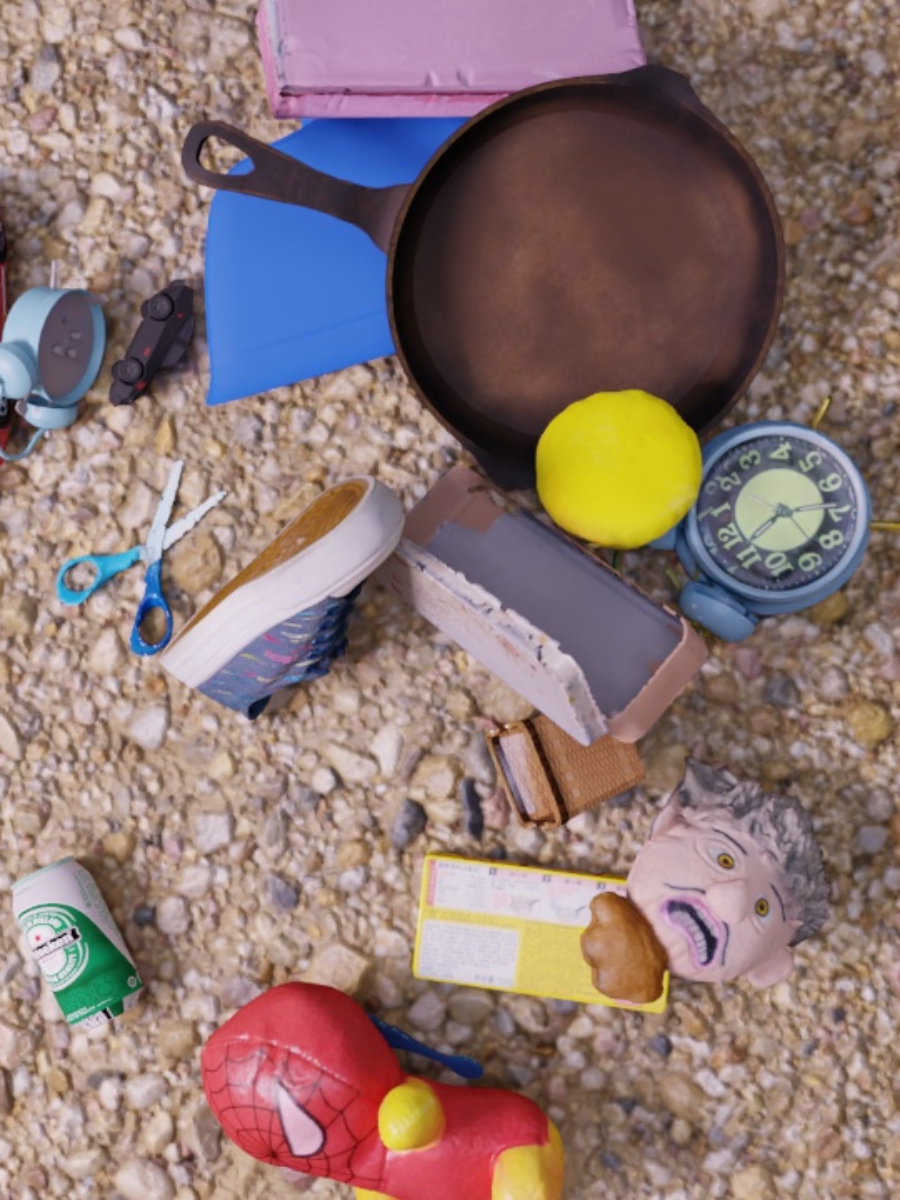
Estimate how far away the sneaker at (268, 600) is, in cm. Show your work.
Edges: (199, 693), (401, 499)
Real size parallel to the image plane ≈ 16.2 cm
Apparent size = √((401 − 199)² + (693 − 499)²) = 280 px
Focal length ≈ 1530 px
Depth = focal length × real size / apparent size = 1530 × 16.2 / 280 = 88.5 cm
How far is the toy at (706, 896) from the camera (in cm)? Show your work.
Edges: (769, 790), (619, 1006)
Real size parallel to the image plane ≈ 14.8 cm
Apparent size = √((769 − 619)² + (1006 − 790)²) = 263 px
Depth = focal length × real size / apparent size = 1530 × 14.8 / 263 = 86.1 cm
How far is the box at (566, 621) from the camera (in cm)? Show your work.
Edges: (409, 511), (670, 706)
Real size parallel to the image plane ≈ 18.4 cm
Apparent size = √((670 − 409)² + (706 − 511)²) = 326 px
Depth = focal length × real size / apparent size = 1530 × 18.4 / 326 = 86.4 cm
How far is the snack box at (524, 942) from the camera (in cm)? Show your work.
Edges: (414, 938), (667, 974)
Real size parallel to the image plane ≈ 15.4 cm
Apparent size = √((667 − 414)² + (974 − 938)²) = 256 px
Depth = focal length × real size / apparent size = 1530 × 15.4 / 256 = 92.0 cm
